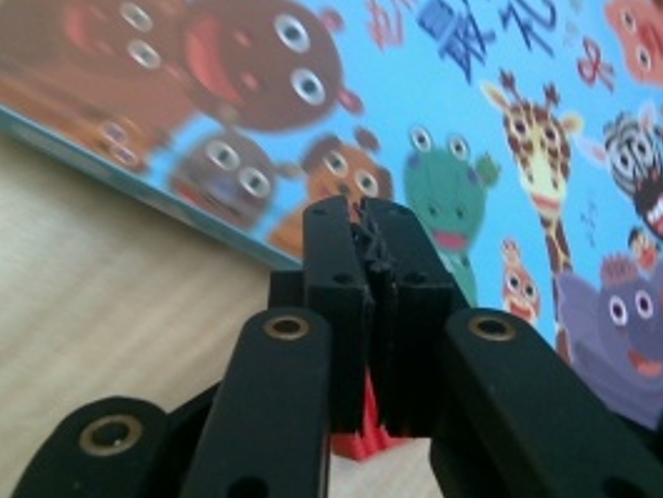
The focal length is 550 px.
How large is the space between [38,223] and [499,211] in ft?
0.428

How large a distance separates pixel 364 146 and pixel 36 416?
0.341ft

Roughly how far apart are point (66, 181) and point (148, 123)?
0.083 ft

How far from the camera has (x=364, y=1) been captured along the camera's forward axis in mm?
164

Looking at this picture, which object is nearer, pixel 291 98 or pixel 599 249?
pixel 291 98

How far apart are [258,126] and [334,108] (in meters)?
0.023

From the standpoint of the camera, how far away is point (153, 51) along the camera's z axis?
0.127m

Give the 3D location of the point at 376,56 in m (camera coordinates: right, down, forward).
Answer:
(0.013, -0.057, 0.161)

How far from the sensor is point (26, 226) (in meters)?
0.120

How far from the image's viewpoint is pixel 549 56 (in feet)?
0.678

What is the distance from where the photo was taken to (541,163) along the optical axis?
0.189 meters

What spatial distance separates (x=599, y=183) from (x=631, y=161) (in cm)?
2.7

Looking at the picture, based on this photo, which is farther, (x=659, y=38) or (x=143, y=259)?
(x=659, y=38)

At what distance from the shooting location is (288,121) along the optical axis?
142 mm

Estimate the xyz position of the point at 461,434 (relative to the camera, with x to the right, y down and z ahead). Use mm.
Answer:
(17, 24, 73)

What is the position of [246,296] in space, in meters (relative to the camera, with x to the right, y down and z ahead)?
(-0.023, 0.012, 0.143)

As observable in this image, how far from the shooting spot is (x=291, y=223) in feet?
0.452

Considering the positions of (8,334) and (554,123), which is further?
(554,123)

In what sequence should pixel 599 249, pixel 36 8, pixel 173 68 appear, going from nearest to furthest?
pixel 36 8 < pixel 173 68 < pixel 599 249

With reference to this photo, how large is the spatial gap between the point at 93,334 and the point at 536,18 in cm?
19.1

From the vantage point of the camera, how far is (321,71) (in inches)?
5.89

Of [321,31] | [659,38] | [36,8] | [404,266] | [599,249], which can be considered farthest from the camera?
[659,38]

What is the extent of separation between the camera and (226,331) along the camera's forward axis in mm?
139
